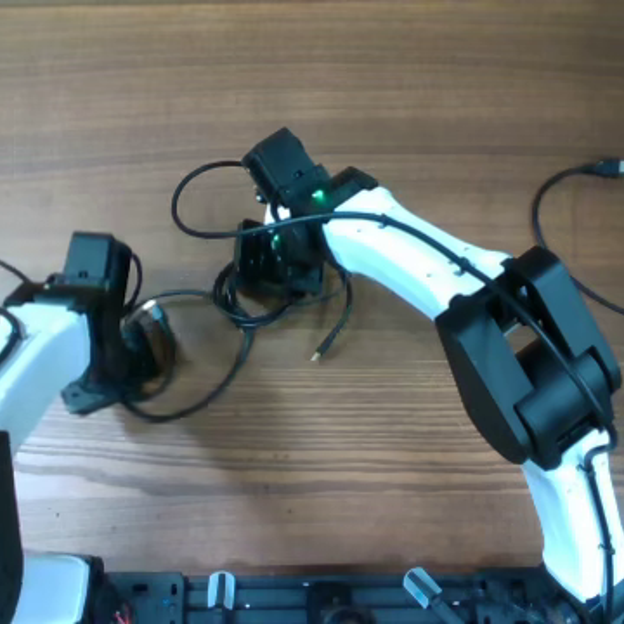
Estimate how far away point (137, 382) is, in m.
0.808
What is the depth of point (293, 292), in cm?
85.4
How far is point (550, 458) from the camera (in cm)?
54.2
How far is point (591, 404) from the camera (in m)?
0.540
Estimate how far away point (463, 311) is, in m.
0.515
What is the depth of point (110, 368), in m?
0.745
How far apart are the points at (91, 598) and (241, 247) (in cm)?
37.0
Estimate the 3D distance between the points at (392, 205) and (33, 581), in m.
0.396
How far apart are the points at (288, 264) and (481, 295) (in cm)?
30.8
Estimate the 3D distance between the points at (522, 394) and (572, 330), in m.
0.055
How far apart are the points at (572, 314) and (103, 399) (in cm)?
47.7
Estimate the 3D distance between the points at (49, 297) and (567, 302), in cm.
39.4
